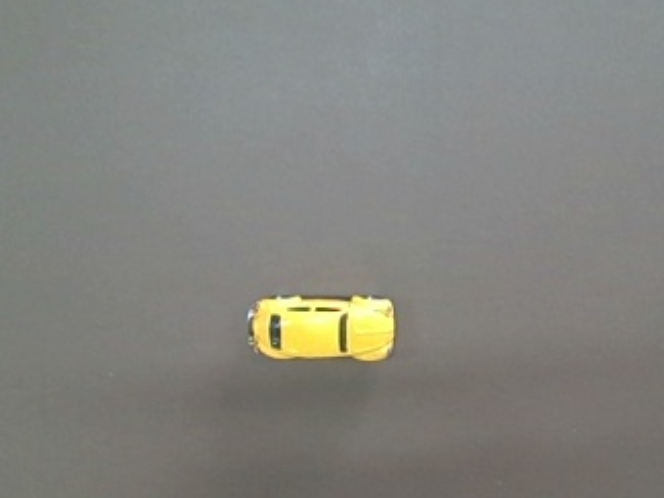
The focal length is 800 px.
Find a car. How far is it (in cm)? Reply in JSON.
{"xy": [320, 330], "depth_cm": 57.9}
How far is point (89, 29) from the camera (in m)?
0.562
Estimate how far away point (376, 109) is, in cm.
57.7
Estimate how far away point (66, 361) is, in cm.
61.6
